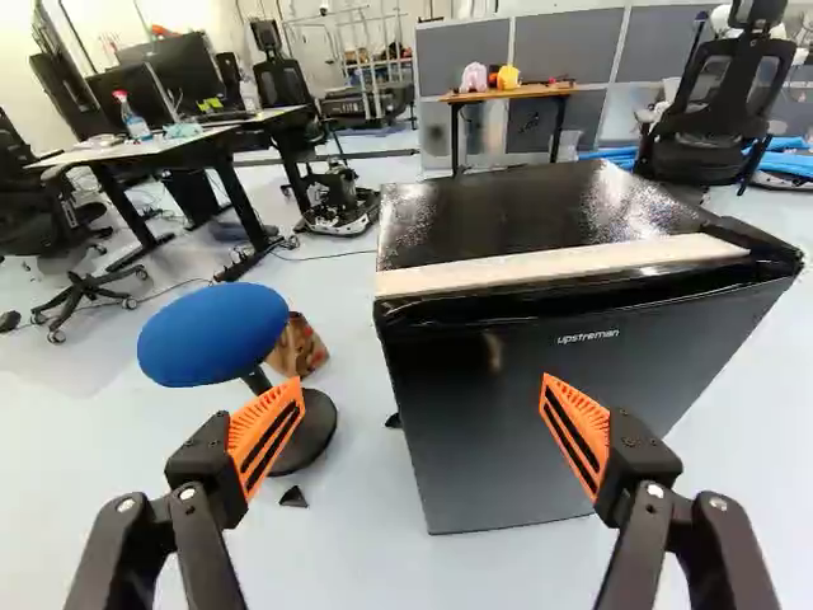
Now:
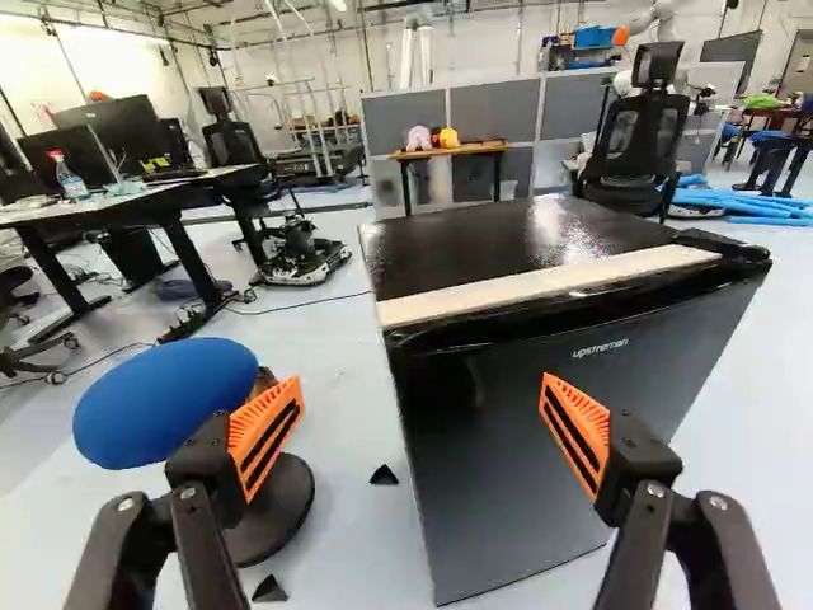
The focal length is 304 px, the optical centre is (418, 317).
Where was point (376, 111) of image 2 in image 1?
[430, 45]
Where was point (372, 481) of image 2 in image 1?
[387, 424]
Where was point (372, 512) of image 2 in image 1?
[385, 450]
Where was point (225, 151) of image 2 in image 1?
[274, 92]
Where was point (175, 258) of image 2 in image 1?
[229, 201]
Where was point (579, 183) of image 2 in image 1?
[650, 139]
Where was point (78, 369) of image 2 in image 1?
[147, 297]
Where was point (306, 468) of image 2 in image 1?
[332, 405]
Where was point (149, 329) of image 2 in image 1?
[207, 267]
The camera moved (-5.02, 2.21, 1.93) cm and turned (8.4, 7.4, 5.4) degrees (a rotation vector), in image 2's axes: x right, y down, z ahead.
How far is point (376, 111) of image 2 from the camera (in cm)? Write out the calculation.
Match in image 1: (430, 45)
Lens distortion: small
Corrected for the turn = (430, 45) rotated by (-8.4, -7.4, -5.4) degrees = (370, 116)
Disparity in x = 370 − 376 = -6 px, too small to triangulate
Depth by eye ≈ 259.9 cm
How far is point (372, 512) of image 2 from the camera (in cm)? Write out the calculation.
Match in image 1: (385, 450)
Lens distortion: small
Corrected for the turn = (385, 450) rotated by (-8.4, -7.4, -5.4) degrees = (356, 516)
Disparity in x = 356 − 372 = -16 px
Pixels from centre = 356 − 418 = -62 px
Depth = (focal length × move right − pixels from centre × move ahead) ÷ disparity = (304 × (-5.02) − (-62) × 1.93) ÷ (-16) = (-1526.08 − (-119.66)) ÷ (-16) = -1406.42 ÷ (-16) = 87.9 cm
